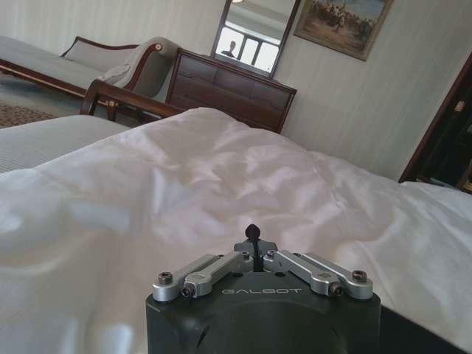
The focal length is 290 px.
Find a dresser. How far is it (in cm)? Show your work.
Pixel: (203, 81)
Edge pixels: (172, 75), (288, 110)
Apparent size = sqrt((288 - 172)^2 + (110 - 75)^2) = 121 px
Real size ≈ 112.1 cm
Depth = focal length * real size / apparent size = 290 * 112.1 / 121 = 268.7 cm
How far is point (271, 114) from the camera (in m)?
2.754
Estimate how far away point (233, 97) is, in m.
2.715
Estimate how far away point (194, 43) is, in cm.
301.6
